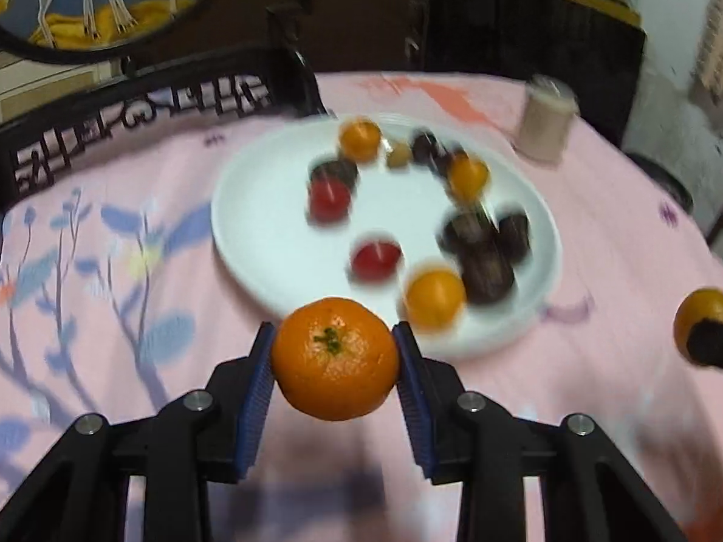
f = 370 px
Query: Which is the more distant of the pink floral cloth at (60, 312) and the white plate at (267, 191)?
Result: The white plate
Query: Before the grasp: does the tangerine at (335, 359) fit within a 0.9in grip aperture? Return a boolean.
Result: False
Query: Could you estimate how far the tangerine at (335, 359) is from the camera (inches)? Round it.
Result: 4in
